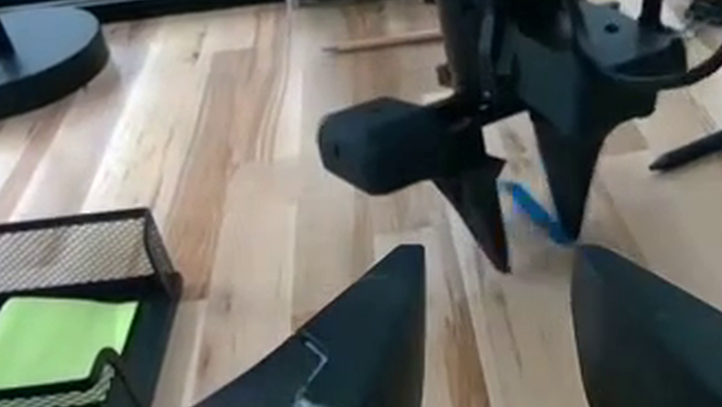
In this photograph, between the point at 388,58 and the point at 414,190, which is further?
the point at 388,58

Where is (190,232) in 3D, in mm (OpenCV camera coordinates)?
(-98, 16, 437)

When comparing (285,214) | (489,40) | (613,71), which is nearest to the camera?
(613,71)

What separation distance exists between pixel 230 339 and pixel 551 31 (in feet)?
0.702

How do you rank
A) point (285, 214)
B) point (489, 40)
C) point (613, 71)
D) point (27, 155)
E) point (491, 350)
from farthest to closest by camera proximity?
point (27, 155)
point (285, 214)
point (491, 350)
point (489, 40)
point (613, 71)

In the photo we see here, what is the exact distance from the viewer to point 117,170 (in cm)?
49.8

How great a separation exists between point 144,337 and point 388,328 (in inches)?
12.62

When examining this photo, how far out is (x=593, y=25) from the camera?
0.290 meters

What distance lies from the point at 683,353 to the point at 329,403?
1.37 inches

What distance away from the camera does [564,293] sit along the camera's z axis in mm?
353

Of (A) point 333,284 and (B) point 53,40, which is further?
(B) point 53,40

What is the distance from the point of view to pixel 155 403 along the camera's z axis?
0.345 meters

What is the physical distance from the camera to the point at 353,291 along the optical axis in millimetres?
88

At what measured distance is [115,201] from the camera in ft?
1.546

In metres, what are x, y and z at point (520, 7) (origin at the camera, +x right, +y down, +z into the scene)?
(0.070, -0.085, 0.301)

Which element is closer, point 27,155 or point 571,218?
point 571,218

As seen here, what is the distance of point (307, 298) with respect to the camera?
0.381 meters

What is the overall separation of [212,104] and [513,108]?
29.9cm

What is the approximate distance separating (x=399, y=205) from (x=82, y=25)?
0.362 m

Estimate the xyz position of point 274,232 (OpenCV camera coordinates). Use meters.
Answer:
(-0.049, 0.016, 0.425)

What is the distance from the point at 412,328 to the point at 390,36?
536mm

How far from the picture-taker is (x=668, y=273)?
351 millimetres

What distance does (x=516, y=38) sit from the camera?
0.300m
